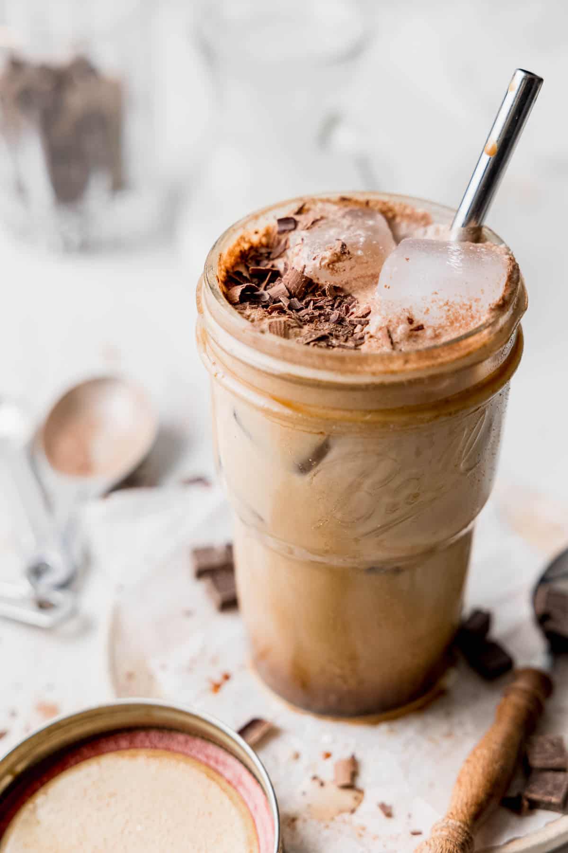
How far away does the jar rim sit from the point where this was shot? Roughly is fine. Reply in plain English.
Around 355 mm.

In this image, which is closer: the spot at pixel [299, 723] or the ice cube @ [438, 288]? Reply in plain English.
The ice cube @ [438, 288], by the look of it.

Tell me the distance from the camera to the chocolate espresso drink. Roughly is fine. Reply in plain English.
I'd estimate 366 mm.

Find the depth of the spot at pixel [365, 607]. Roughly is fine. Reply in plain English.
Maybe 414 mm.

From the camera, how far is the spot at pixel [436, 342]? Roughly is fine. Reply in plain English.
The camera is 364 mm from the spot at pixel [436, 342].

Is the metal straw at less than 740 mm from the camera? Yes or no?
yes

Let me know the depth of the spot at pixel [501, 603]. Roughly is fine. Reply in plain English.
The camera is 488 mm from the spot at pixel [501, 603].

